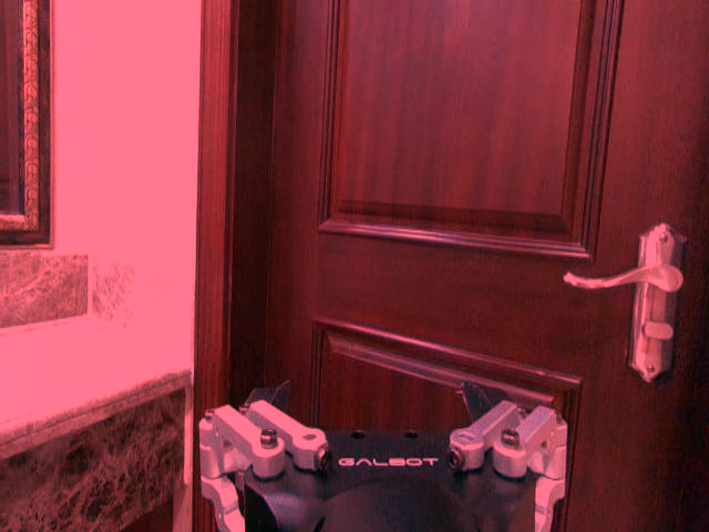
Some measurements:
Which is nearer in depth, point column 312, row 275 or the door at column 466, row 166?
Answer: The door at column 466, row 166 is nearer the lens.
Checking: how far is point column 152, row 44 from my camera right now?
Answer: Its depth is about 73.5 cm.
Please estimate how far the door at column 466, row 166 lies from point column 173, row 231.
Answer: Just about 55.5 cm.
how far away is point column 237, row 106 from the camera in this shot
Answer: It's 62.7 cm away.
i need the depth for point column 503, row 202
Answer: It's 52.4 cm away.
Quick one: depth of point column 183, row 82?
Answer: I'd estimate 69.3 cm.
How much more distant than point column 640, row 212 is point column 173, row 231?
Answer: 25.7 cm farther.
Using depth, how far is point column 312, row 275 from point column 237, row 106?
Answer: Looks like 25.8 cm.
